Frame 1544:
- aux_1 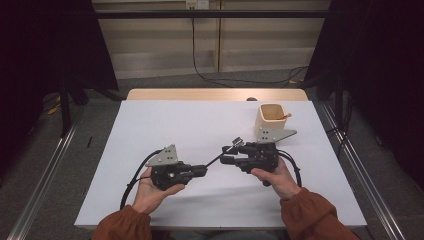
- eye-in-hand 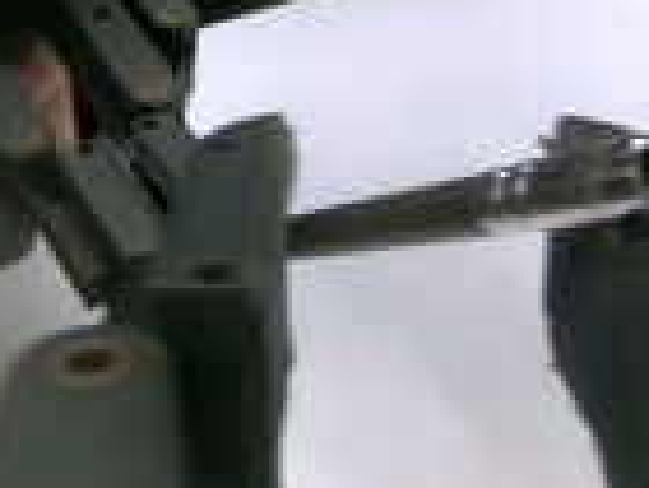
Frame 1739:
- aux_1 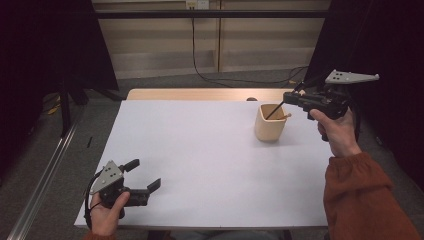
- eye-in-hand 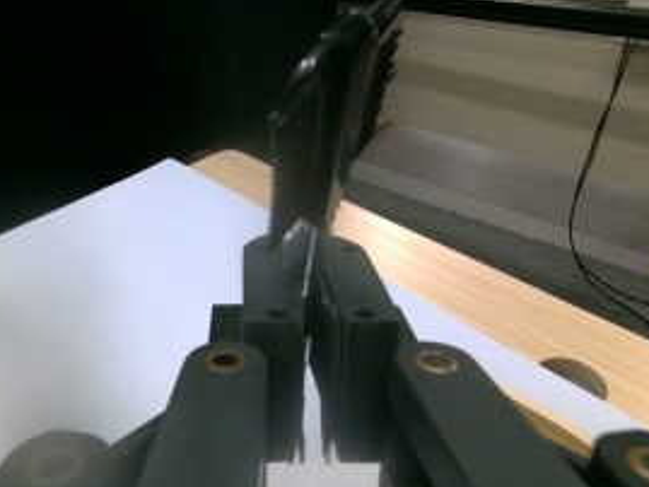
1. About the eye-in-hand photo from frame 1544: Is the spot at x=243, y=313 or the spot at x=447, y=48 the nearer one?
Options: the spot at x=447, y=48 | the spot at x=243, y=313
the spot at x=243, y=313
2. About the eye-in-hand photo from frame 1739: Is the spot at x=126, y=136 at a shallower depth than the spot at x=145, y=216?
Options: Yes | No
No
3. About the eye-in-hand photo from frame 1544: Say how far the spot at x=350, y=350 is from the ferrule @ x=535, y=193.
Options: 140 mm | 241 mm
241 mm
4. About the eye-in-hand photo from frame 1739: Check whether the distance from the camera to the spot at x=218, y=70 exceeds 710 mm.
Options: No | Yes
Yes
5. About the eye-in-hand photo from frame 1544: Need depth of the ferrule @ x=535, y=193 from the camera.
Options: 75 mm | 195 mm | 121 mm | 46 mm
75 mm
